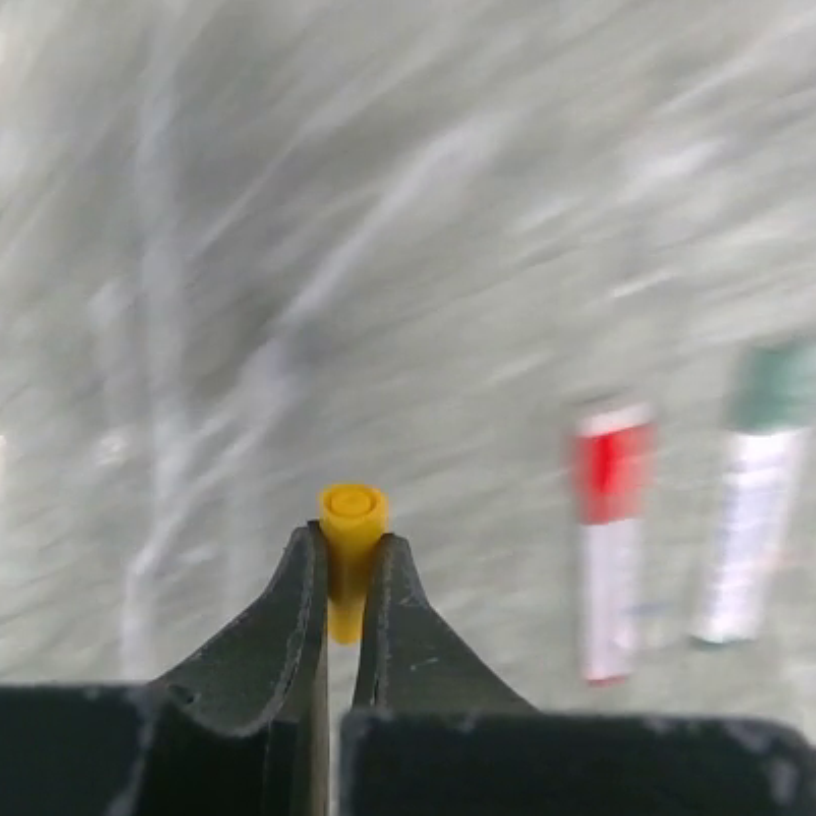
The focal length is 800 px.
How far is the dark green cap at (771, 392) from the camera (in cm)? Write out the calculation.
Real span ≈ 3.2 cm
Edge pixels: (770, 429), (774, 344)
Apparent span = √((774 - 770)² + (429 - 344)²) = 85 px
Distance from the camera = focal length · real span / apparent span = 800 · 3.2 / 85 = 30.1 cm
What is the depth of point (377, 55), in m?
0.20
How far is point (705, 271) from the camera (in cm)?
26.0
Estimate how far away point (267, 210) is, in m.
0.20
